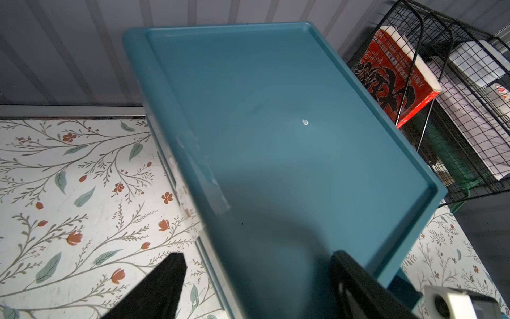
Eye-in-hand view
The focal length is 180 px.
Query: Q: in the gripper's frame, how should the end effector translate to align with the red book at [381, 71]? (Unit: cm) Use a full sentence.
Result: To face the red book head-on, the hand should translate 22.6 centimetres right and 7.5 centimetres up.
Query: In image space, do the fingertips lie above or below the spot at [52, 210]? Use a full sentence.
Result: The fingertips appear below the spot at [52, 210] in the 2D image.
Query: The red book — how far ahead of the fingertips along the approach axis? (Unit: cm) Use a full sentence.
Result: Only counting the approach direction, the red book is forward of the fingertip plane by 28.6 centimetres.
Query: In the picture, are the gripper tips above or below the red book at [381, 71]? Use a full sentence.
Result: The gripper tips appear below the red book at [381, 71] in the picture.
